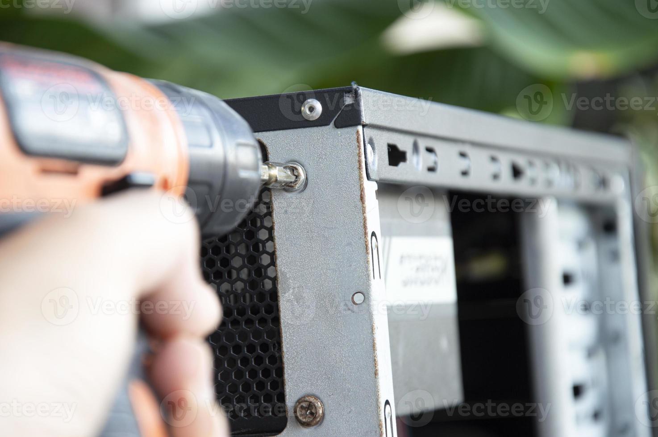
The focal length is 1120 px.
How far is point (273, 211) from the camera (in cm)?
31.6
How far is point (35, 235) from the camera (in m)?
0.216
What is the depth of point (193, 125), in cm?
25.4
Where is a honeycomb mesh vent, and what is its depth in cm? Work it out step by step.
Pixel: (248, 324)
Opposite edges: (252, 433), (260, 192)
Apparent span = √((260 − 252)² + (433 − 192)²) = 241 px
Actual span ≈ 7.0 cm
Distance from the camera = focal length × actual span ÷ apparent span = 1120 × 7.0 ÷ 241 = 32.5 cm
